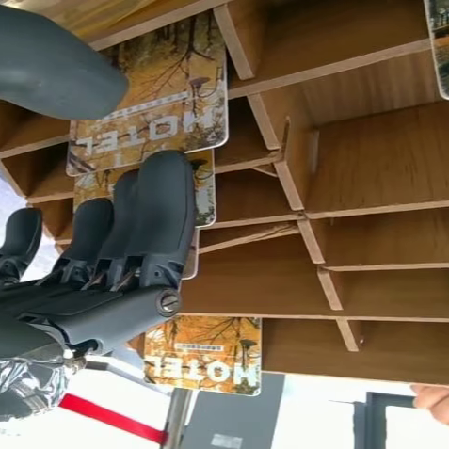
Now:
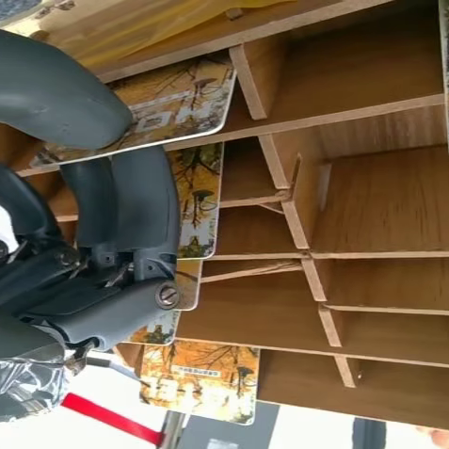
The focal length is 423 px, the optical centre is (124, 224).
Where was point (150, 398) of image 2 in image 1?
[155, 377]
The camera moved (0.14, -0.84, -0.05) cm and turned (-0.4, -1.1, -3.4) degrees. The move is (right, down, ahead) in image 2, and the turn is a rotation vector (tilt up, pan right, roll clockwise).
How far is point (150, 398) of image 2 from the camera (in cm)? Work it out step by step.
In image 1: (155, 377)
Lens distortion: small
With the camera's turn undone = (155, 377) rotated by (0.4, 1.1, 3.4) degrees = (154, 376)
Disparity in y = 376 - 398 = -22 px
Pixels from centre = 376 - 224 = 152 px
Depth = (focal length * move down - pixels from centre * move ahead) / disparity = (423 * (-0.84) - 152 * (-0.05)) / (-22) = (-355.32 - (-7.6)) / (-22) = -347.72 / (-22) = 15.8 cm
